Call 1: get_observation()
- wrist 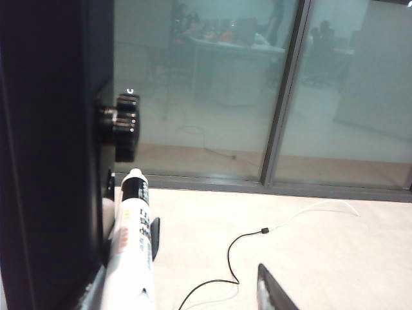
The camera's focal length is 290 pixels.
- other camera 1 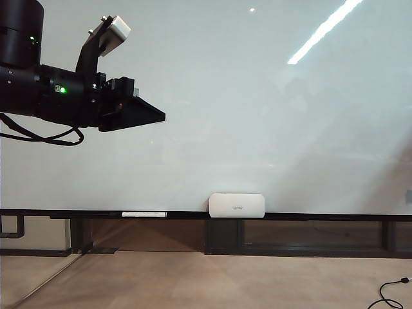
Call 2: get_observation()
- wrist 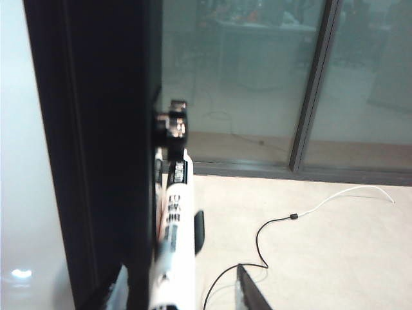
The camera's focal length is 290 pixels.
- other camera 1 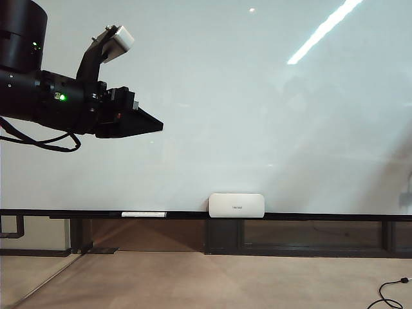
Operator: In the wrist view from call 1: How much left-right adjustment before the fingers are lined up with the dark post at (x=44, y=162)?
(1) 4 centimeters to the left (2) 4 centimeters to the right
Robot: (1)
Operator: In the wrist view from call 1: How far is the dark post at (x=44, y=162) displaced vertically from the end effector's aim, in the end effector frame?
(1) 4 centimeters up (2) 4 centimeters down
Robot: (1)
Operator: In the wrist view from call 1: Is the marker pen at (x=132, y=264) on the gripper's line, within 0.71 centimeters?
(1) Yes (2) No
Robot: (2)
